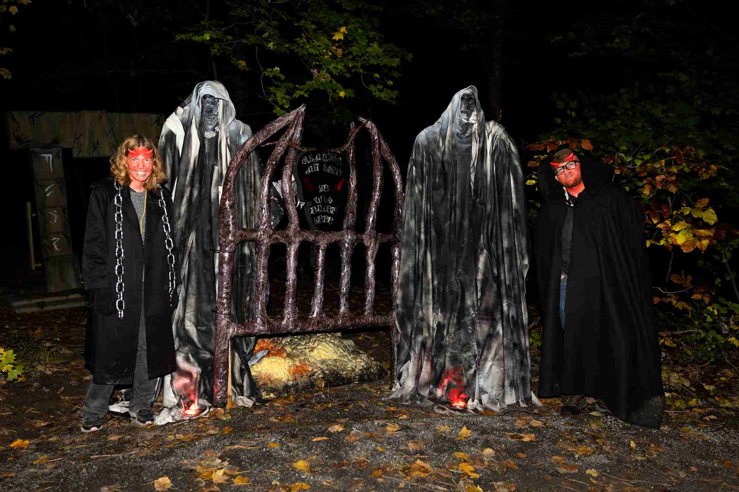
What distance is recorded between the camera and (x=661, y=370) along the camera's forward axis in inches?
210

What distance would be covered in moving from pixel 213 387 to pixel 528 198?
30.4 ft

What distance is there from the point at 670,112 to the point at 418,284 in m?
3.43

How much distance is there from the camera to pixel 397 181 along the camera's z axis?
20.1 feet

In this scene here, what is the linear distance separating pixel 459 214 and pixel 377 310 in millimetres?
5589

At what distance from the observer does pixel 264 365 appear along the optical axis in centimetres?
625

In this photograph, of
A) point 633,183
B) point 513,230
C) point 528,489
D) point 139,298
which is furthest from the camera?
point 633,183

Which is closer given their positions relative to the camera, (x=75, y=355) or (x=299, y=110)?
(x=299, y=110)

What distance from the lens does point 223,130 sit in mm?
5445

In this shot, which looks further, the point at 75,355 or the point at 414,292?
the point at 75,355

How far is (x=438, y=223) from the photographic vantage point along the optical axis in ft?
18.9

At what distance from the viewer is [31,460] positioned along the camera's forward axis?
4.47 metres

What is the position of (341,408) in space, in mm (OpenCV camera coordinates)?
(-248, 1448, 5656)

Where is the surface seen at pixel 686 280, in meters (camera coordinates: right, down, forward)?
(3.48, 0.38, 7.00)

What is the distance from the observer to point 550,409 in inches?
222

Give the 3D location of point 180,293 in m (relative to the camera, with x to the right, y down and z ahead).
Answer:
(-1.58, 0.40, 5.33)

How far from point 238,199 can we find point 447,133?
194cm

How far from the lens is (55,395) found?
6172 mm

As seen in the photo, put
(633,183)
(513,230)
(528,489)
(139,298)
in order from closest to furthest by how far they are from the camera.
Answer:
(528,489) < (139,298) < (513,230) < (633,183)

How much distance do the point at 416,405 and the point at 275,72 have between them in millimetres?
5372

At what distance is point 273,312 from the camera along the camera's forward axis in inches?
403

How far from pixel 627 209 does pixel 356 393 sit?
2964 mm

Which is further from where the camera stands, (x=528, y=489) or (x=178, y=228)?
(x=178, y=228)
